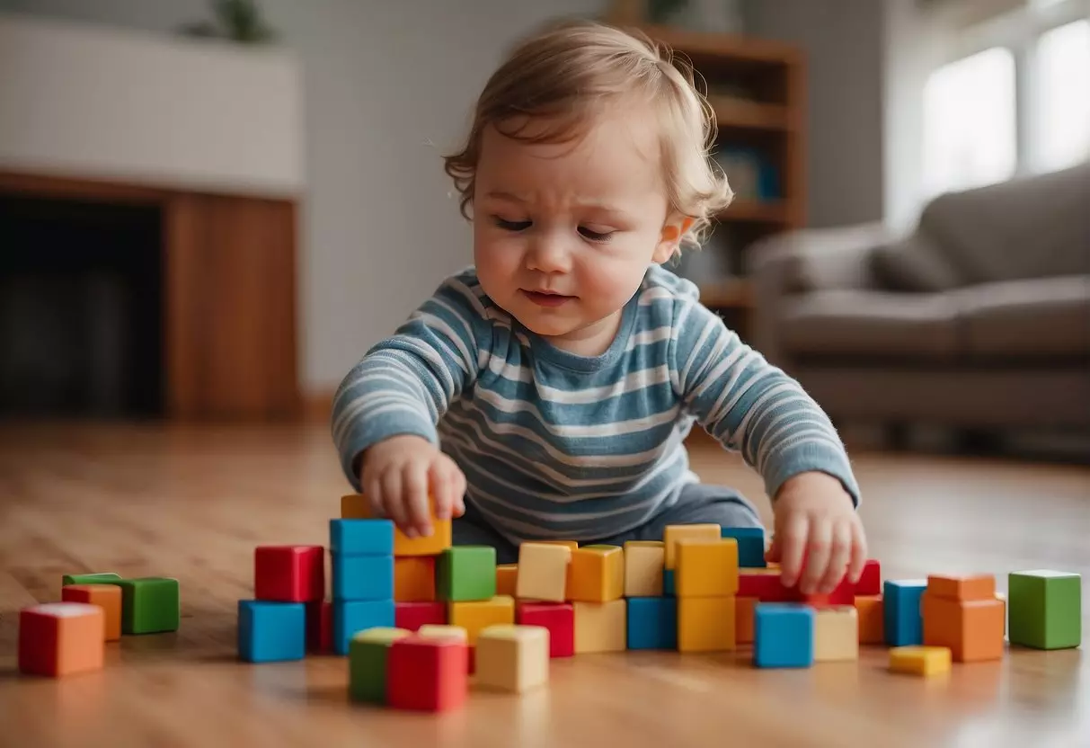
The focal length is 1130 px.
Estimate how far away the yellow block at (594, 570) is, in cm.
82.8
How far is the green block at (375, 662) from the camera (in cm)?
67.4
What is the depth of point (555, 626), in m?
0.811
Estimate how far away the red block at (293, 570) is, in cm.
78.4
